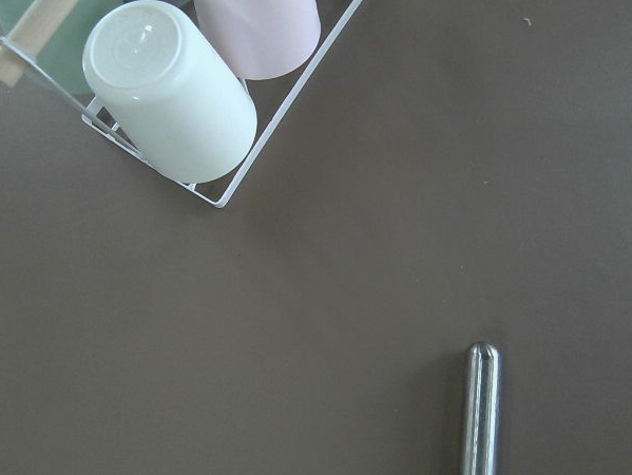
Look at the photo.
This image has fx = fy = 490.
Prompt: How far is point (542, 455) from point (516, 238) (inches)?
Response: 6.1

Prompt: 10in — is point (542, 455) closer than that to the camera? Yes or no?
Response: no

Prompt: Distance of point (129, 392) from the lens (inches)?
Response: 14.3

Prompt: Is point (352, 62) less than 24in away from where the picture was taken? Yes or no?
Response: yes

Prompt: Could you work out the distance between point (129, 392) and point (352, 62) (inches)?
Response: 12.0

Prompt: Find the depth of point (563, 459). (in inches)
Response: 13.5

